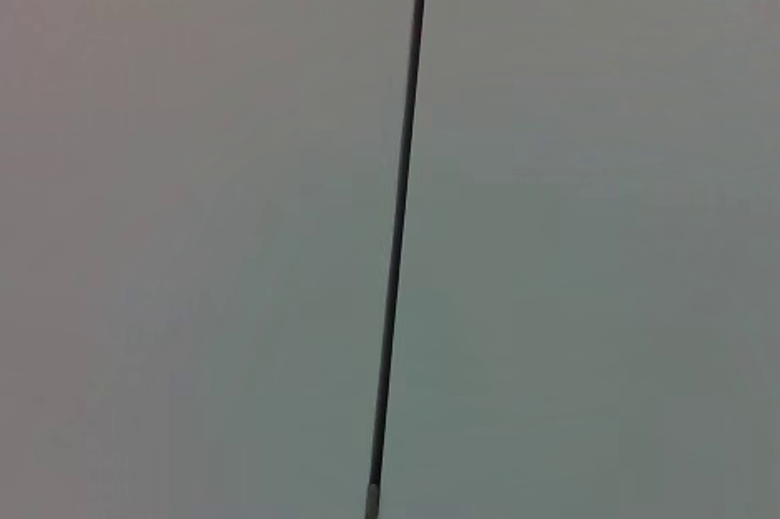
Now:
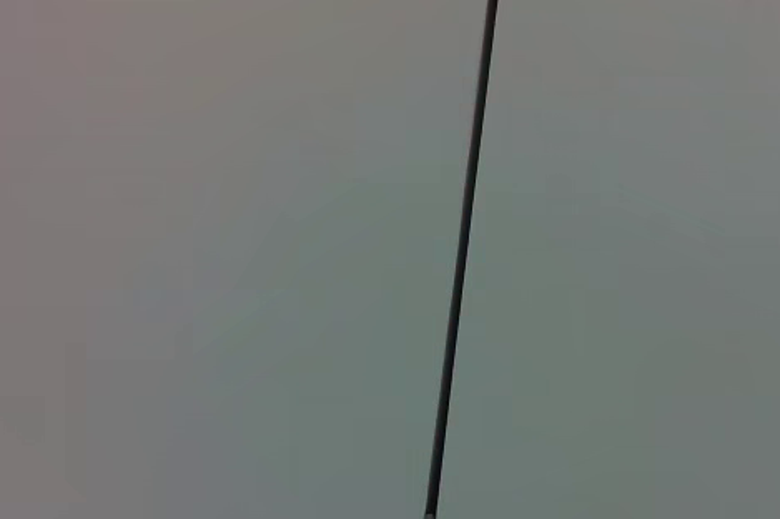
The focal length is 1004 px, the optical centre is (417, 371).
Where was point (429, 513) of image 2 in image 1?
[374, 483]
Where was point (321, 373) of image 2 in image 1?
[263, 350]
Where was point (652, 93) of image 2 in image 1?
[581, 66]
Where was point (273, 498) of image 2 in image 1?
[218, 475]
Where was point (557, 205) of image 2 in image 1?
[491, 178]
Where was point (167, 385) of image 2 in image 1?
[109, 366]
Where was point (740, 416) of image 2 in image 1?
[673, 381]
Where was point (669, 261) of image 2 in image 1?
[601, 232]
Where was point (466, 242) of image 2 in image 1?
[402, 216]
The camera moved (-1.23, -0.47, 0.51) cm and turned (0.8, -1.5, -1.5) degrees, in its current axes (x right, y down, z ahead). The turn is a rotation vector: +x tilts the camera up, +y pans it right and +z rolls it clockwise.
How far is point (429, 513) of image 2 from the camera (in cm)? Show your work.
Match in image 1: (374, 483)
Lens distortion: small
With the camera's turn undone = (374, 483) rotated by (-0.8, 1.5, 1.5) degrees = (397, 496)
Parallax in x = 397 − 429 = -32 px
Pixels from centre = 397 − 417 = -20 px
Depth = (focal length × move right − pixels from centre × move ahead) ÷ parallax = (1004 × (-1.23) − (-20) × 0.51) ÷ (-32) = (-1234.92 − (-10.2)) ÷ (-32) = -1224.72 ÷ (-32) = 38.3 cm
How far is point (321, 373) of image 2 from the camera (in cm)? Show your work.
Match in image 1: (263, 350)
Lens distortion: small
With the camera's turn undone = (263, 350) rotated by (-0.8, 1.5, 1.5) degrees = (290, 360)
Parallax in x = 290 − 321 = -31 px
Pixels from centre = 290 − 417 = -127 px
Depth = (focal length × move right − pixels from centre × move ahead) ÷ parallax = (1004 × (-1.23) − (-127) × 0.51) ÷ (-31) = (-1234.92 − (-64.77)) ÷ (-31) = -1170.15 ÷ (-31) = 37.7 cm
